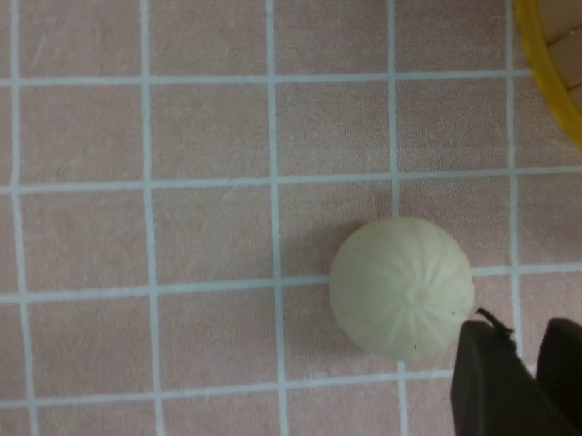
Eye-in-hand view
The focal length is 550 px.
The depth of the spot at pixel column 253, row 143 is 217 mm.
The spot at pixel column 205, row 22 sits 216 mm from the camera.
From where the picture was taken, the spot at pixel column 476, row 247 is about 218 mm away.
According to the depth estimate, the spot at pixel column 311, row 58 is 218 mm from the camera.
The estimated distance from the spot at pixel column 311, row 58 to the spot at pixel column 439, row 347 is 121 mm.
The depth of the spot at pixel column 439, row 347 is 191 mm.
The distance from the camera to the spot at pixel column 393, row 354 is 193 mm.
